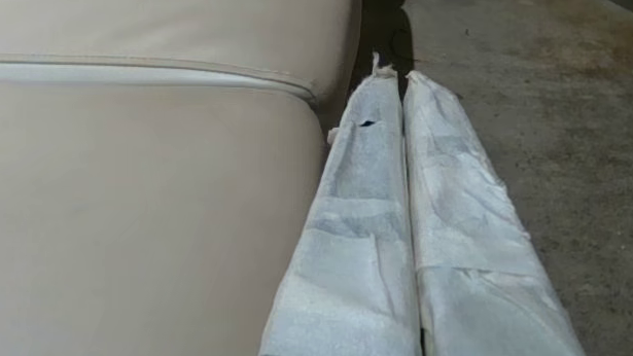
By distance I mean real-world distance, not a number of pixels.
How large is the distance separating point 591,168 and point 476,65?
28.2 cm

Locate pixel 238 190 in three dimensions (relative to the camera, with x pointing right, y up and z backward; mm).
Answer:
(-47, -7, -407)

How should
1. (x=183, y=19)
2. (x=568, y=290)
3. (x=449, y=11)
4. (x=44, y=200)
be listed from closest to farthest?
(x=44, y=200) < (x=183, y=19) < (x=568, y=290) < (x=449, y=11)

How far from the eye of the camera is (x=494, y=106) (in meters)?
1.10

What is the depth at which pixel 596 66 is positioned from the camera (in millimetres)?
1172

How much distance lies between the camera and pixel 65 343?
338mm

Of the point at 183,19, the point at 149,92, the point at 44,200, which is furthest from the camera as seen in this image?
the point at 183,19

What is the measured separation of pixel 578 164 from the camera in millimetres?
1013

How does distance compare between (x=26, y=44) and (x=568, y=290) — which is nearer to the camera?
(x=26, y=44)

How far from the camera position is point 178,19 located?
527mm

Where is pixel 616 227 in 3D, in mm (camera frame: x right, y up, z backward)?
(423, -70, -934)

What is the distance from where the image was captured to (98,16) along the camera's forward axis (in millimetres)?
528

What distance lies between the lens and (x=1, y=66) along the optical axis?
49.1cm

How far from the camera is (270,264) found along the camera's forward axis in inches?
14.61

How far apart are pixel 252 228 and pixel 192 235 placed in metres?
0.03

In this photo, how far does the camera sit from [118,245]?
1.239 ft

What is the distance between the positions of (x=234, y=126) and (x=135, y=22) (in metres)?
0.15

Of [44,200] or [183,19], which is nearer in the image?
[44,200]

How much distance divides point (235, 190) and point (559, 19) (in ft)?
3.46

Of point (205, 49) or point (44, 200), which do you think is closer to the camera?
point (44, 200)

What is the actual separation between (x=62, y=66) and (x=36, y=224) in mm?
151

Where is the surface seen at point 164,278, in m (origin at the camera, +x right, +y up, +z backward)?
(-0.081, -0.053, -0.363)

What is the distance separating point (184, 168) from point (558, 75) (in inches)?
35.87
